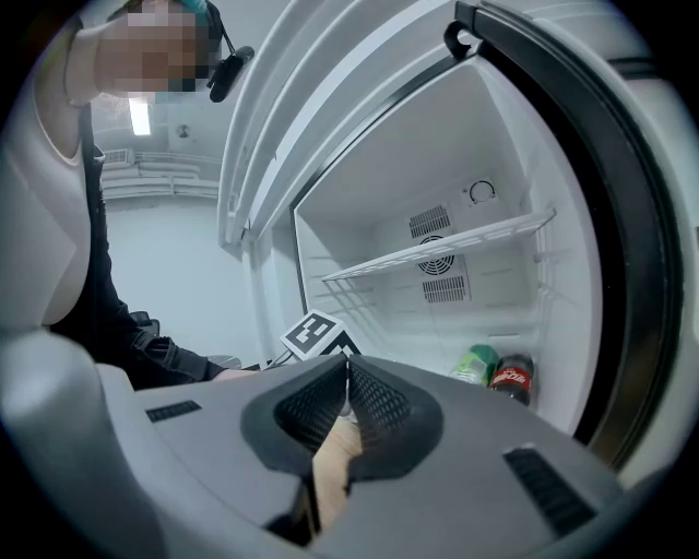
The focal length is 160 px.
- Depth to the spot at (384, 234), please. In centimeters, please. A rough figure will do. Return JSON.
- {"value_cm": 41}
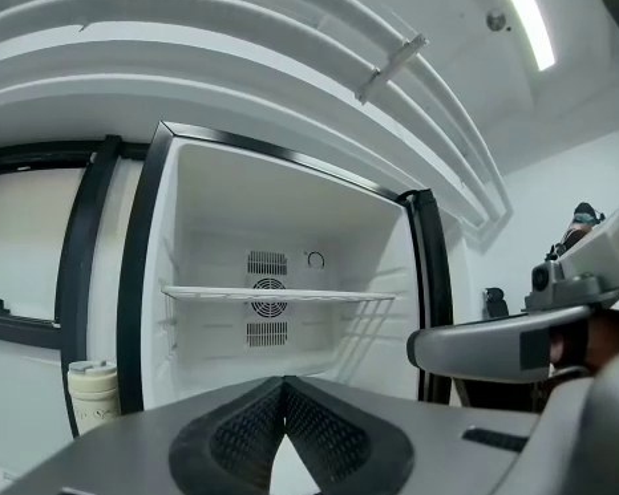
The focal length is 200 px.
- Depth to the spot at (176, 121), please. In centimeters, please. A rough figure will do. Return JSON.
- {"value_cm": 68}
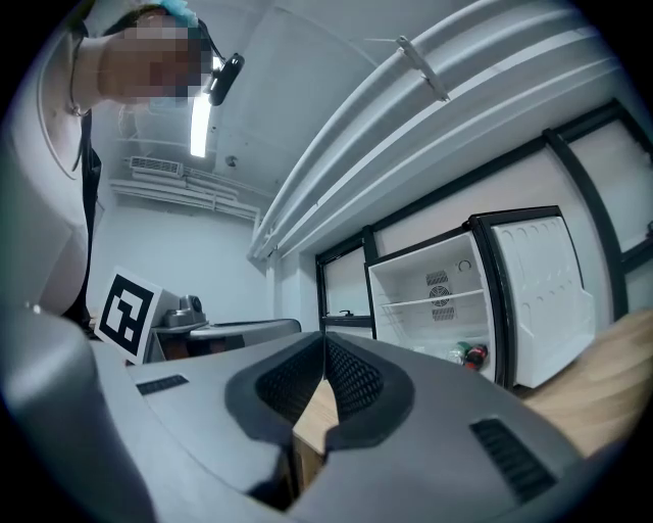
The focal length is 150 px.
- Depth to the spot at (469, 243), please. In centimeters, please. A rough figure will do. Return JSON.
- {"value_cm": 34}
